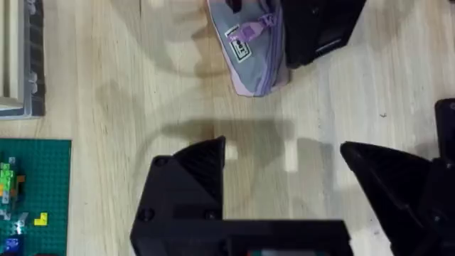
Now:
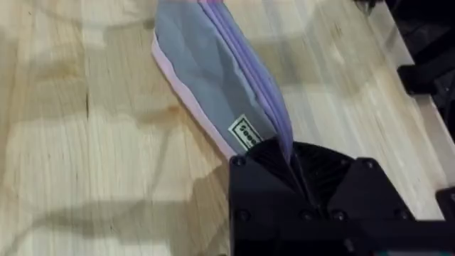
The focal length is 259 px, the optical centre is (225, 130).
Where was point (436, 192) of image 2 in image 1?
[438, 101]
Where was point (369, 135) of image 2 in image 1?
[382, 41]
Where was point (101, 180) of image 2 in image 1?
[149, 61]
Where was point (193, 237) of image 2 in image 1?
[207, 106]
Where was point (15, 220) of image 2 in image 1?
[101, 80]
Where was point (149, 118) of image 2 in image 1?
[183, 17]
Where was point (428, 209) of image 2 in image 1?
[421, 114]
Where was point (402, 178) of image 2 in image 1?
[404, 84]
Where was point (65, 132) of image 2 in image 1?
[126, 25]
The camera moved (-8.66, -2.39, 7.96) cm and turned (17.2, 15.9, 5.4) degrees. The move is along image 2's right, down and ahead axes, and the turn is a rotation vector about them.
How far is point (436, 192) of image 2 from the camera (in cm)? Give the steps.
In image 1: (438, 101)
Lens distortion: small
Corrected for the turn = (438, 101) rotated by (-17.2, -15.9, -5.4) degrees = (338, 164)
Shift in x = 338 − 436 = -98 px
Pixels from centre = 338 − 225 = 113 px
Depth = (focal length × move right − pixels from centre × move ahead) ÷ shift = (259 × (-8.66) − 113 × 7.96) ÷ (-98) = (-2242.94 − 899.48) ÷ (-98) = -3142.42 ÷ (-98) = 32.1 cm
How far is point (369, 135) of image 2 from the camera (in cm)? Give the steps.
In image 1: (382, 41)
Lens distortion: small
Corrected for the turn = (382, 41) rotated by (-17.2, -15.9, -5.4) degrees = (286, 118)
Shift in x = 286 − 369 = -83 px
Pixels from centre = 286 − 225 = 61 px
Depth = (focal length × move right − pixels from centre × move ahead) ÷ shift = (259 × (-8.66) − 61 × 7.96) ÷ (-83) = (-2242.94 − 485.56) ÷ (-83) = -2728.5 ÷ (-83) = 32.9 cm
